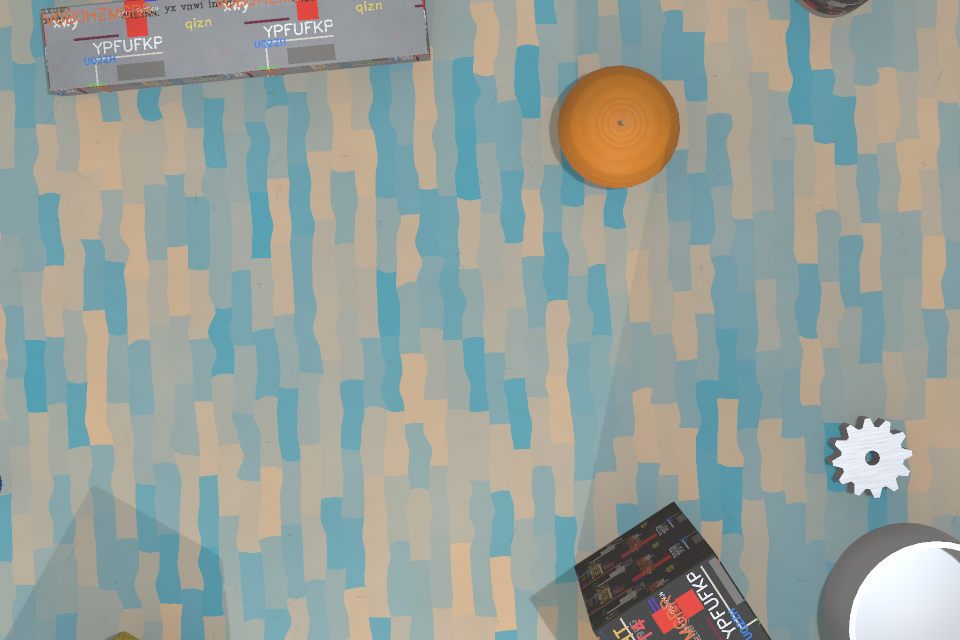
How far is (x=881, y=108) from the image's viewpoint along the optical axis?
1132mm

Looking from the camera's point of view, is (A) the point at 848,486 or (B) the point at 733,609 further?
(A) the point at 848,486

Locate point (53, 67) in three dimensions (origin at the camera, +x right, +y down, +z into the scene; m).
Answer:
(-0.215, -0.128, 1.096)

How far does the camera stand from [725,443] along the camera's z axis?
1136 mm

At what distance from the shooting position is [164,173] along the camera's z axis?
113.4 cm

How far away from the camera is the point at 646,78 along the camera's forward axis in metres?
1.088

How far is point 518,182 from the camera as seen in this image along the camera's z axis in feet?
3.718

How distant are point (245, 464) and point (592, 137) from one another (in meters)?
0.251

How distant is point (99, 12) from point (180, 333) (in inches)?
6.73

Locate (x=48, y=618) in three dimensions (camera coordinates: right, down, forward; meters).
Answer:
(-0.227, 0.157, 1.140)

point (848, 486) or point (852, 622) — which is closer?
point (852, 622)

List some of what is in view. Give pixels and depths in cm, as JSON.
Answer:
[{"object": "box", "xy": [223, 40], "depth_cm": 109.6}]

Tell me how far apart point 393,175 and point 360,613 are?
0.755ft

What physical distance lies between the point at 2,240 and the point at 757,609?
0.440 meters

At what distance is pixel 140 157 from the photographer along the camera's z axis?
3.720 ft

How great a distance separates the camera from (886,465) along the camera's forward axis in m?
1.116

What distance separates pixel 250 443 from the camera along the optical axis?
44.77 inches

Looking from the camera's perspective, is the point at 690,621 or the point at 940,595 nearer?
the point at 690,621
